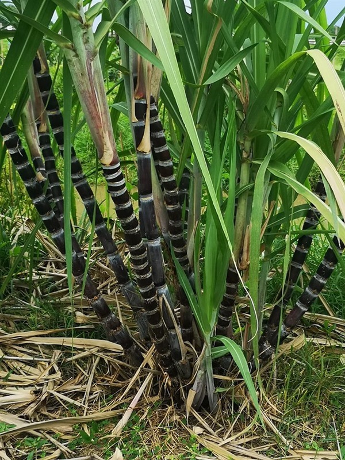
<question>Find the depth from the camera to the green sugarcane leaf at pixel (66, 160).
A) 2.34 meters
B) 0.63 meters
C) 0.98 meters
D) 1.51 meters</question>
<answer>D)</answer>
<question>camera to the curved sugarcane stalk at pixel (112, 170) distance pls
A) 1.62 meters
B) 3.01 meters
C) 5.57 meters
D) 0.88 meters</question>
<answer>A)</answer>
